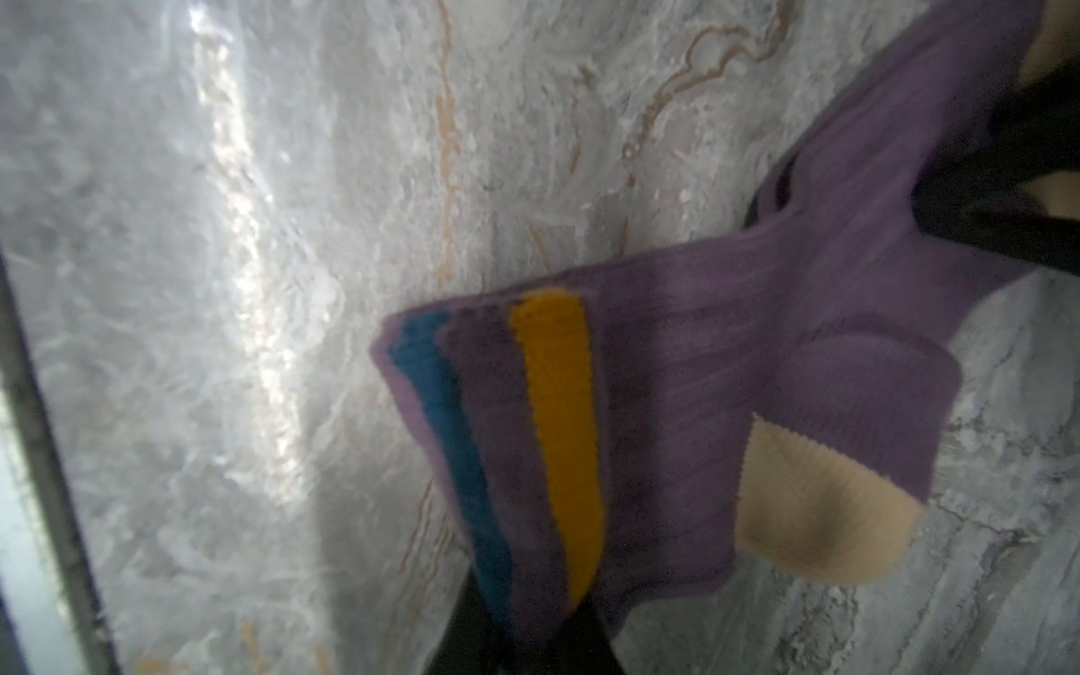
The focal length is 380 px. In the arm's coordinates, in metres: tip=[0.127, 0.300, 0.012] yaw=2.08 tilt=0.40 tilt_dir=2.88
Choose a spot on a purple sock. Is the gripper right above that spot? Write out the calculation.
Purple sock: at (701, 361)
Where the gripper would land: (510, 527)
Error right in the picture ≈ 0.052 m
Error up in the picture ≈ 0.040 m
Picture right, in the arm's axes = (cos(yaw), sin(yaw)) = (cos(2.08), sin(2.08)) = (-0.487, 0.873)
Picture up, in the arm's axes = (-sin(yaw), cos(yaw)) = (-0.873, -0.487)
Move = error right * picture right + error up * picture up = 0.052 * (-0.487, 0.873) + 0.040 * (-0.873, -0.487) = (-0.060, 0.026) m
Goal = tip + move = (0.127, 0.300) + (-0.060, 0.026) = (0.067, 0.326) m
Length of the move = sqrt((-0.060)^2 + 0.026^2) = 0.065 m
Lined up (within 0.02 m)? 0.065 >= 0.02, so no
